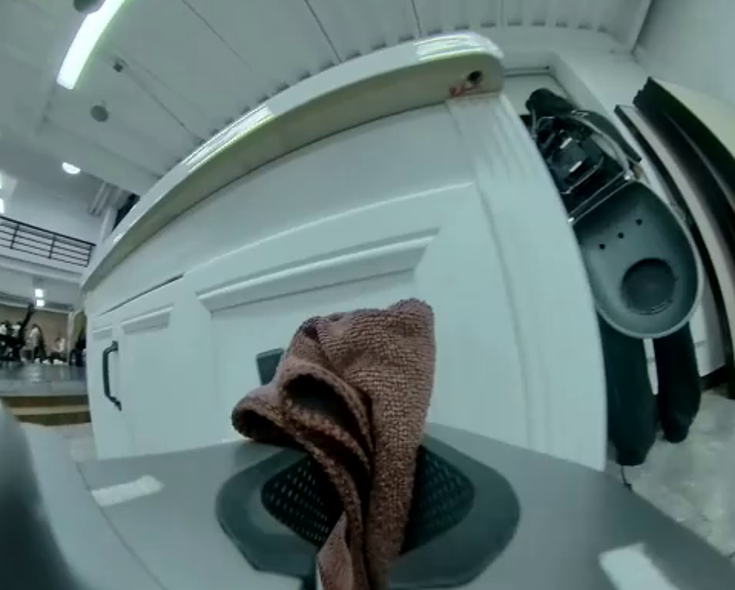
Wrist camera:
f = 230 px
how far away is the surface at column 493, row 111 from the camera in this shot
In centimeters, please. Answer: 14.0 cm
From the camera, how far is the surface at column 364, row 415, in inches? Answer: 3.0 in
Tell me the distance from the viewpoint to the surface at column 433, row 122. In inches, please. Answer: 6.2 in
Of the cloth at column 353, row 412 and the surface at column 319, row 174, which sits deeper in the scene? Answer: The surface at column 319, row 174
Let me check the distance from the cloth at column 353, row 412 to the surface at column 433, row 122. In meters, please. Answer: 0.205 m
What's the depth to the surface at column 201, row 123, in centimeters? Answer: 187.1 cm
